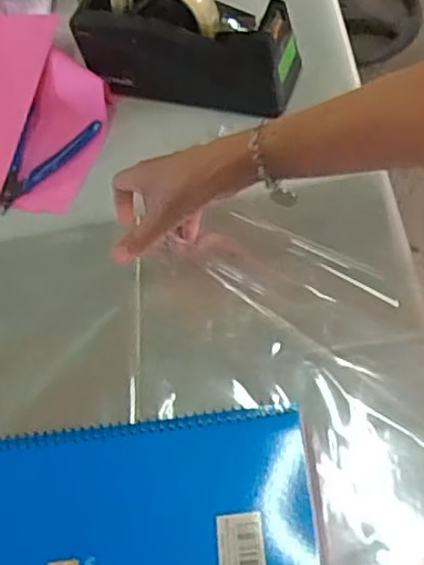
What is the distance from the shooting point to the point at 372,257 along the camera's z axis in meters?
0.56

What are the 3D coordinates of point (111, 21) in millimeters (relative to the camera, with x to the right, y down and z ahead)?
(-91, -233, 591)

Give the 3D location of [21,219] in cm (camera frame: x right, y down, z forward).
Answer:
(-17.0, -5.7, 61.3)

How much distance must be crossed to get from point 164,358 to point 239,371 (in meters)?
0.06

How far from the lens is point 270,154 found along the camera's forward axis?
432 mm

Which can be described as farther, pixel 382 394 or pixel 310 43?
pixel 310 43

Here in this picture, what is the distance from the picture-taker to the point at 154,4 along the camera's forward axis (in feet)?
1.90

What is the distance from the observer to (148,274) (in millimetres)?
575

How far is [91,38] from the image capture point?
59.8cm

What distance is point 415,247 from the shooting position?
1.41 meters

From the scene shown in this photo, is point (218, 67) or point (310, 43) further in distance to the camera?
point (310, 43)

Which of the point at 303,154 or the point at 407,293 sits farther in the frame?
the point at 407,293

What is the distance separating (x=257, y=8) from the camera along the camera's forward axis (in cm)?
72.2

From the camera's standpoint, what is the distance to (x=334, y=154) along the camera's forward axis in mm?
422

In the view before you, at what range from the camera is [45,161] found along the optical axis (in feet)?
2.11

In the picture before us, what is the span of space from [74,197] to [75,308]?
0.349ft

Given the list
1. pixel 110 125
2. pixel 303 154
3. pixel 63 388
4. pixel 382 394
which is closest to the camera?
pixel 303 154

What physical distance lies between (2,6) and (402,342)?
530 mm

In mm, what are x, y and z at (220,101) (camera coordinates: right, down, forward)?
(8, -170, 624)

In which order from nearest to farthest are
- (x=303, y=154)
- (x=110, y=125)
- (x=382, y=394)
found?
(x=303, y=154) < (x=382, y=394) < (x=110, y=125)

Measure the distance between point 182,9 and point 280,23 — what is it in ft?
0.29

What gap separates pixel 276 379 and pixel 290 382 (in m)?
0.01

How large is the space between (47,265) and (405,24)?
1.34 meters
